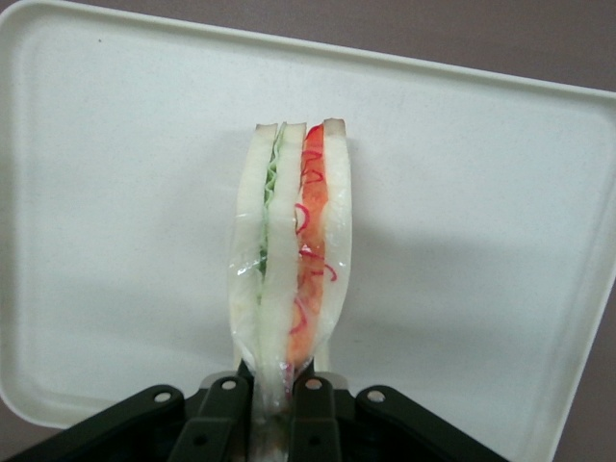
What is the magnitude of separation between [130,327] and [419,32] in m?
0.259

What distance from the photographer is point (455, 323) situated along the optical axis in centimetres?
24.5

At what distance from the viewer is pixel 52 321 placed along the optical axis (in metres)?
0.252

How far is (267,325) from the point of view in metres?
0.131

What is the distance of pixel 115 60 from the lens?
0.709 feet

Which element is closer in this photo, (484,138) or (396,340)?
(484,138)

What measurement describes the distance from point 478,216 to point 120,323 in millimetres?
244

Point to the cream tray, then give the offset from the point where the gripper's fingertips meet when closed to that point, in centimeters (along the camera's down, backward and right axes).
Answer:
(116, 192), offset (-8.0, -6.9, -10.9)

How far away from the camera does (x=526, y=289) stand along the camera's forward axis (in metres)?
0.240

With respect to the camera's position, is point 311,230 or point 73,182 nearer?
point 311,230

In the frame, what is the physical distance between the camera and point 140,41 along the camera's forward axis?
0.214 m

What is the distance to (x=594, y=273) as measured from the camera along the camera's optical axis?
236 millimetres

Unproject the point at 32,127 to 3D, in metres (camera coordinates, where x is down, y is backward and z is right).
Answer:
(-0.066, -0.225, -0.169)

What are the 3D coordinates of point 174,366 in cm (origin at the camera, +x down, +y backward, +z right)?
(9.0, -25.7, -9.4)

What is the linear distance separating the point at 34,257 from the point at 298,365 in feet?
0.697

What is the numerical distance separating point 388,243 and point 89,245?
192 mm

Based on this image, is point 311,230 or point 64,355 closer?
point 311,230

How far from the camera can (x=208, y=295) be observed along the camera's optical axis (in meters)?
0.245

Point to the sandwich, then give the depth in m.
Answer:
[292, 250], 0.136 m
